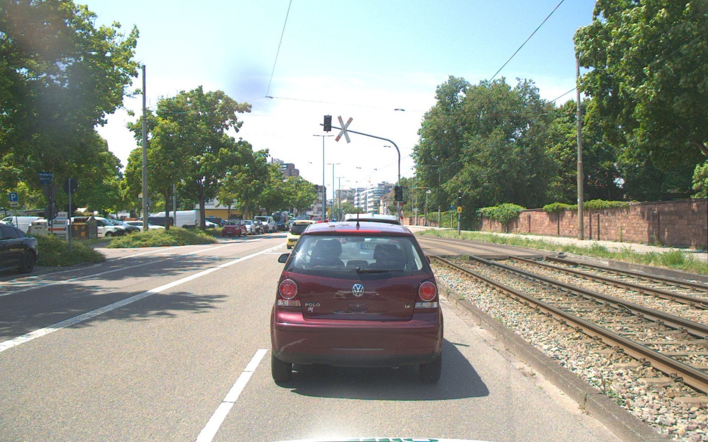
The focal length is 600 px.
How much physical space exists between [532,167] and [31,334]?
69.4 m

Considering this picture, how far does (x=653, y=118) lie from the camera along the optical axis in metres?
24.1

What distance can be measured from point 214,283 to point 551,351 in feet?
29.9

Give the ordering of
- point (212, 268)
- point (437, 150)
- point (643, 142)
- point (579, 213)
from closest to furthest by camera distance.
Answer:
point (212, 268) → point (643, 142) → point (579, 213) → point (437, 150)

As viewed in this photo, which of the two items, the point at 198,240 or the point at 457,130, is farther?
the point at 457,130

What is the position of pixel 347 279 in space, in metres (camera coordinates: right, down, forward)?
(-0.11, 0.52, 5.23)

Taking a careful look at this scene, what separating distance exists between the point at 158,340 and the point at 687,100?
19394 millimetres

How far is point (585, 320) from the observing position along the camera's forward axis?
941cm

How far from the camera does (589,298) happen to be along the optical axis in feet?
39.9

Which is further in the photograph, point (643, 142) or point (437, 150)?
point (437, 150)

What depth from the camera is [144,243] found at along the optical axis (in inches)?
1405

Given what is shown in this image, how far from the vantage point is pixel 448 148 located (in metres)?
72.8

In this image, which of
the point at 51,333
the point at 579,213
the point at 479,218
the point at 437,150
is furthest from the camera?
the point at 437,150

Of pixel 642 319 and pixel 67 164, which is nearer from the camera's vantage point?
pixel 642 319

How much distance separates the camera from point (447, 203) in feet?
251

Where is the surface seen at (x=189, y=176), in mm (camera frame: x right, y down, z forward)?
(-13223, -3035, 46232)

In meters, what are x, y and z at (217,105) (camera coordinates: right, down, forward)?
(-11.93, -8.94, 49.77)

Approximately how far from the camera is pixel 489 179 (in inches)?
2670

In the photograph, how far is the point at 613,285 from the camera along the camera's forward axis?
1417cm

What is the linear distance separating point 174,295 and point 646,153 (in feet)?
75.1

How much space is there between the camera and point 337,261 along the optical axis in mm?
5568

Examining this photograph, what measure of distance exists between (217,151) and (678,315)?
44.7 metres

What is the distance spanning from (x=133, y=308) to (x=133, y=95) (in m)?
17.1
